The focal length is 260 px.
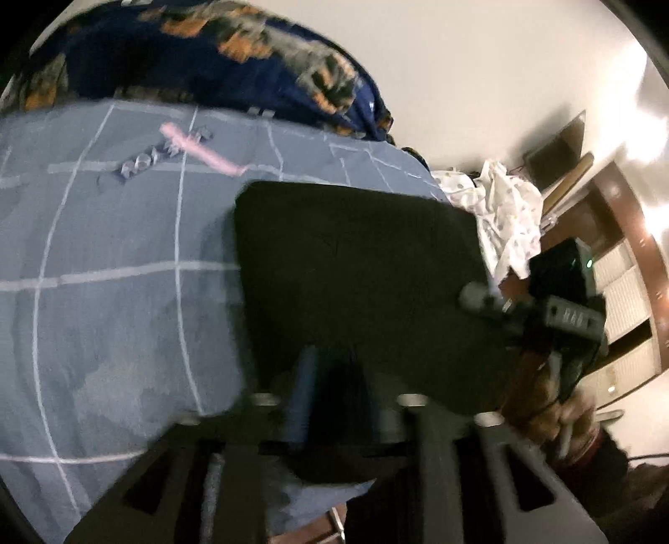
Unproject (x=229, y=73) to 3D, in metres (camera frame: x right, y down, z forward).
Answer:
(-0.146, -0.291, 0.246)

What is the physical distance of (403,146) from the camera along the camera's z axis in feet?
2.67

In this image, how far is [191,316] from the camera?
0.535ft

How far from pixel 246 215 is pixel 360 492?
24.7cm

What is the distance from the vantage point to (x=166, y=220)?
0.18 meters

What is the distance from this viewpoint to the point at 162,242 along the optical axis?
171 millimetres

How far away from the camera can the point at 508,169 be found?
46.71 inches

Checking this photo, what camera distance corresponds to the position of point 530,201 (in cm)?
98.6

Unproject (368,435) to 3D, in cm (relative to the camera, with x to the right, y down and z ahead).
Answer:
(1.0, 4.6, 6.9)

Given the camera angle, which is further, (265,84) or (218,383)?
(265,84)

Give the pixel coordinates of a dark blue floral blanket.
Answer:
[218,63]

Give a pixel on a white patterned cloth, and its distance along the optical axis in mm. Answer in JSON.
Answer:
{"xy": [510, 218], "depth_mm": 927}

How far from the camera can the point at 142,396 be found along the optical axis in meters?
0.12

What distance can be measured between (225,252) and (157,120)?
21.7 cm

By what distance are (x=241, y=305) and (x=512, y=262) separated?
1096mm

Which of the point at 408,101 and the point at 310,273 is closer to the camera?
the point at 310,273

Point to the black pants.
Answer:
[360,268]

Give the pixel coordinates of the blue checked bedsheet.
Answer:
(105,301)

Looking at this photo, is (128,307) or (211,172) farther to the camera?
(211,172)

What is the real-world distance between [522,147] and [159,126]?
1.62 meters

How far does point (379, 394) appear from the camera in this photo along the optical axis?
8.3cm
